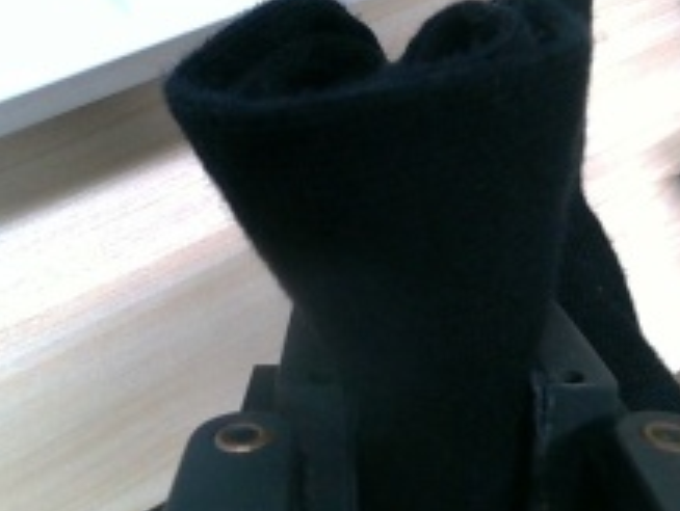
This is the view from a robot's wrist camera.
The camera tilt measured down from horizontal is 70°.
